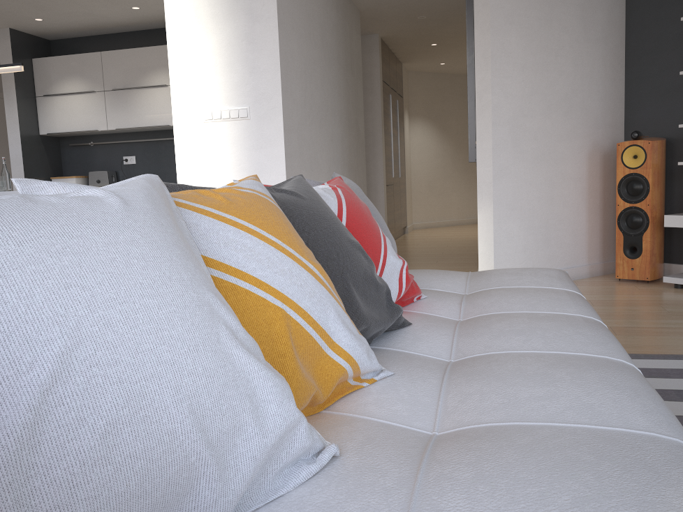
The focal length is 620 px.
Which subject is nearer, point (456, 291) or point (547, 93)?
point (456, 291)

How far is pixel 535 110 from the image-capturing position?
14.2ft

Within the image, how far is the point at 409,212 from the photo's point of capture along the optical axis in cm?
959

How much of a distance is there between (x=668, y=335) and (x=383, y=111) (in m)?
4.98

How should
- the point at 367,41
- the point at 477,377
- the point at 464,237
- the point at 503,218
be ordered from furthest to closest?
the point at 464,237 → the point at 367,41 → the point at 503,218 → the point at 477,377

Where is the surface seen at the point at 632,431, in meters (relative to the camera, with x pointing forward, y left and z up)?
(0.94, -0.44, -0.27)

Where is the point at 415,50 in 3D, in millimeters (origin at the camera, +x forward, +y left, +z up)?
(8176, -984, 2719)

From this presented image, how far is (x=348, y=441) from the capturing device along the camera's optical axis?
907 millimetres

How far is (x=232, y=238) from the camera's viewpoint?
990 millimetres

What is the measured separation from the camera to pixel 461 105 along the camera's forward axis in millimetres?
10300

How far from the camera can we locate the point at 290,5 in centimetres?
402

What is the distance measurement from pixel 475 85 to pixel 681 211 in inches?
71.3

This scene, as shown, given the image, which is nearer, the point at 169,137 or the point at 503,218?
the point at 503,218

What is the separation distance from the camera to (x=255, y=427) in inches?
28.2

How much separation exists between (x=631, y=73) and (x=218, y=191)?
4.58m

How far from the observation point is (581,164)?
15.2 feet

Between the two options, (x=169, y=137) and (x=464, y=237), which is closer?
(x=169, y=137)

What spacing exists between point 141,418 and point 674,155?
483 centimetres

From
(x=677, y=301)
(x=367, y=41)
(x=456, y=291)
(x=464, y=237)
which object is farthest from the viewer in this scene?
(x=464, y=237)

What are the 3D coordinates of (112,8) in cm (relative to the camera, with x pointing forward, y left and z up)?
(575, 213, 229)

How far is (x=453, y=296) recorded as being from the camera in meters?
2.03

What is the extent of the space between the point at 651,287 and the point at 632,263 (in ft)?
0.79

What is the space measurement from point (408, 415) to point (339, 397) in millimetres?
124
